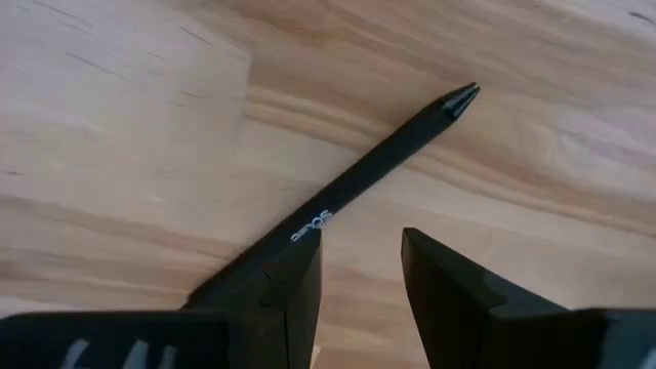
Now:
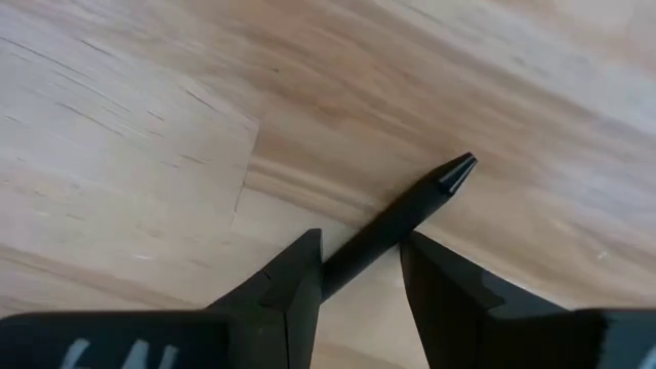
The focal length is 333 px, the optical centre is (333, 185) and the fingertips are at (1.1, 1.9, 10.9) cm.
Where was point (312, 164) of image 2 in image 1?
[309, 90]
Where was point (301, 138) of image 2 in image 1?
[295, 65]
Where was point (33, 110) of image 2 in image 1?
[36, 59]
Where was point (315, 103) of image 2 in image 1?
[302, 27]
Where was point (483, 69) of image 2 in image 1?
out of view
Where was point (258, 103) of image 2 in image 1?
[249, 32]
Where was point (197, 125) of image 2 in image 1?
[194, 61]
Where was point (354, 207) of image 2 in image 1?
[358, 131]
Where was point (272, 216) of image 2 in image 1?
[275, 146]
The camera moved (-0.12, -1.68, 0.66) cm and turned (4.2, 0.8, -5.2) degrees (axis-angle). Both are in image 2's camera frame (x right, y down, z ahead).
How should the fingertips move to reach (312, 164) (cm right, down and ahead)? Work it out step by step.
In image 1: (309, 90)
Lens distortion: small
Without the rotation = (309, 90) rotated by (-4.2, -0.8, 5.2) degrees = (312, 114)
Parallax in y = 114 - 164 = -50 px
Pixels from centre = 114 - 185 = -71 px
Depth = (focal length * move down - pixels from centre * move ahead) / parallax = (333 * (-1.68) - (-71) * 0.66) / (-50) = (-559.44 - (-46.86)) / (-50) = -512.58 / (-50) = 10.3 cm
Right of the camera = (x - centre x) * depth / focal length = (312 - 333) * 10.3 / 333 = -0.6 cm
Down from the camera = (y - centre y) * depth / focal length = (164 - 185) * 10.3 / 333 = -0.6 cm
Offset = (right, down, depth) - fingertips = (-0.6, -0.6, 10.3) - (1.1, 1.9, 10.9) = (-1.7, -2.5, -0.6) cm
Is that point where the fingertips would close? no
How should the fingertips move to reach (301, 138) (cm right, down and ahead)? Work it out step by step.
In image 1: (295, 65)
Lens distortion: small
Without the rotation = (295, 65) rotated by (-4.2, -0.8, 5.2) degrees = (301, 89)
Parallax in y = 89 - 138 = -49 px
Pixels from centre = 89 - 185 = -96 px
Depth = (focal length * move down - pixels from centre * move ahead) / parallax = (333 * (-1.68) - (-96) * 0.66) / (-49) = (-559.44 - (-63.36)) / (-49) = -496.08 / (-49) = 10.1 cm
Right of the camera = (x - centre x) * depth / focal length = (301 - 333) * 10.1 / 333 = -1.0 cm
Down from the camera = (y - centre y) * depth / focal length = (138 - 185) * 10.1 / 333 = -1.4 cm
Offset = (right, down, depth) - fingertips = (-1.0, -1.4, 10.1) - (1.1, 1.9, 10.9) = (-2.1, -3.3, -0.8) cm
Is that point where the fingertips would close? no
